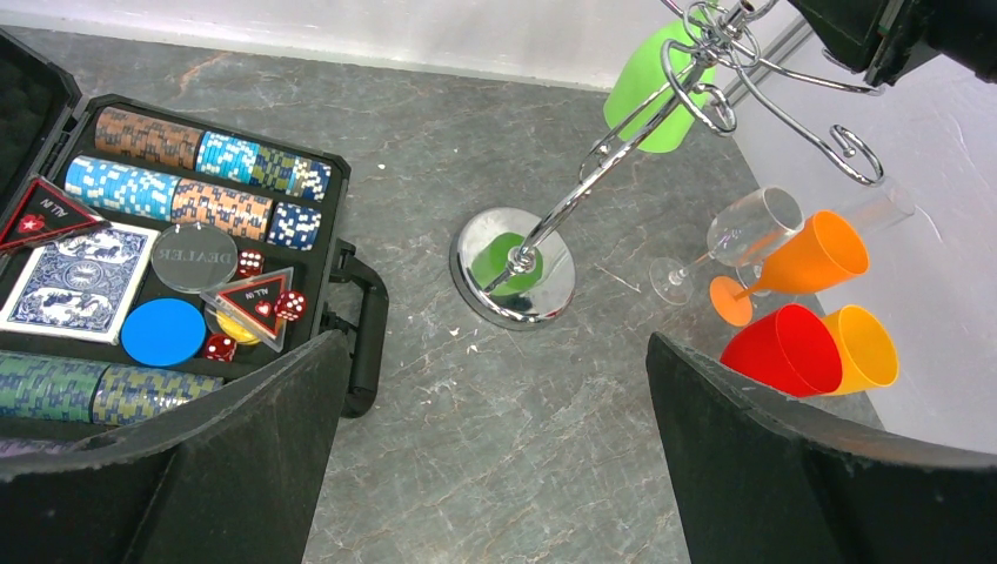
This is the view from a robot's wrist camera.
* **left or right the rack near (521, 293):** right
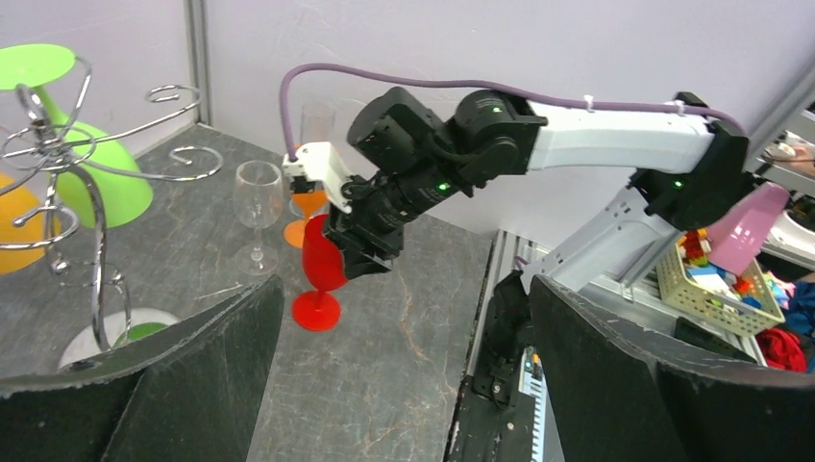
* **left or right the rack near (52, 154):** left
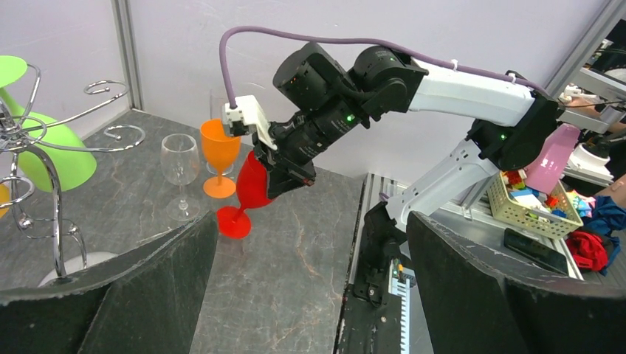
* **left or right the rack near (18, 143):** left
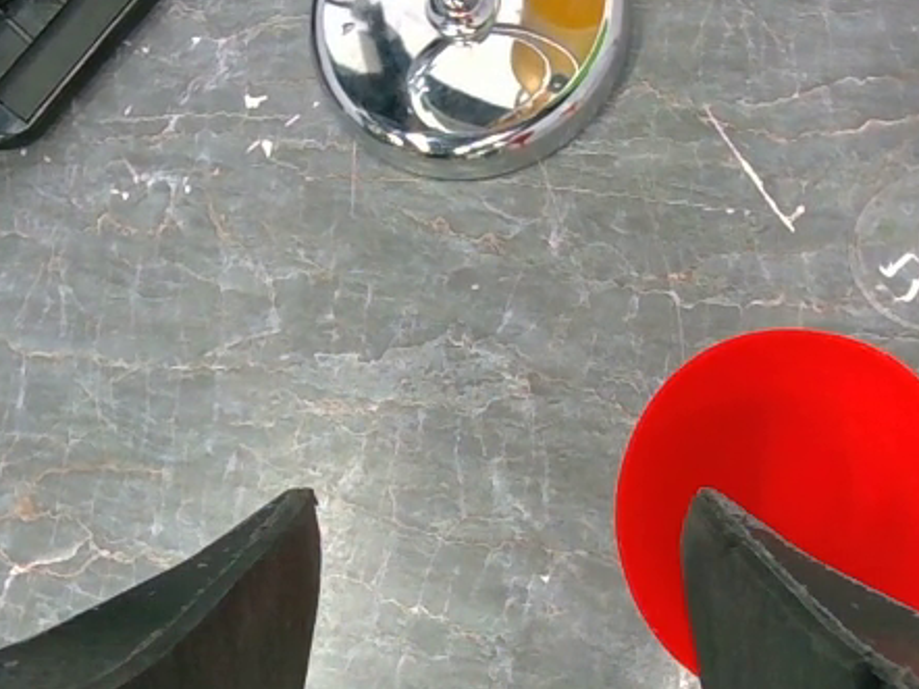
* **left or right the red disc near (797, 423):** right
